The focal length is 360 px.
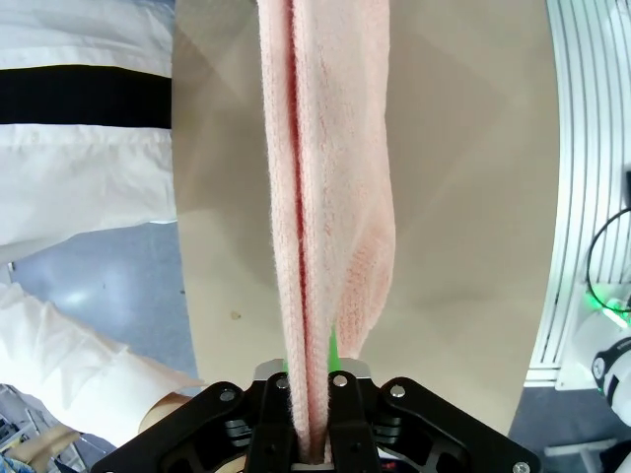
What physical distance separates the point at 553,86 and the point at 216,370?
0.732 m

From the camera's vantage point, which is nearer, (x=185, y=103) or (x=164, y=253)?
(x=185, y=103)

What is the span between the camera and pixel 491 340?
484 mm

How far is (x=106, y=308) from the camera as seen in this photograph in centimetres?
188.9

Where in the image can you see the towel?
(320, 197)

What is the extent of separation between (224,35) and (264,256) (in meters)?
0.357

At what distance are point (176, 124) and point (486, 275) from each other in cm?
53.3

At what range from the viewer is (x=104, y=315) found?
191.5 centimetres

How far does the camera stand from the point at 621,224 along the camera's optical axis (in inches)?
19.59

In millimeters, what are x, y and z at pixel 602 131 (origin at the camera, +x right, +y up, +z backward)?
(524, 201, -474)

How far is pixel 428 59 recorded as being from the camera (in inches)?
16.62

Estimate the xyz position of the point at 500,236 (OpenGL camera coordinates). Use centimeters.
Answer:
(25.7, 0.9, -45.0)

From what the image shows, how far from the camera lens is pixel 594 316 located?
20.78 inches

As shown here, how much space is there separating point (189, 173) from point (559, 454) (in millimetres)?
2104

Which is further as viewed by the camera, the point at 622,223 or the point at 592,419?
the point at 592,419

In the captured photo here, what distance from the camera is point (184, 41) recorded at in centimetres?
50.2

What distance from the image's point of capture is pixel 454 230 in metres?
0.466

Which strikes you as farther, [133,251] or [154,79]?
[133,251]
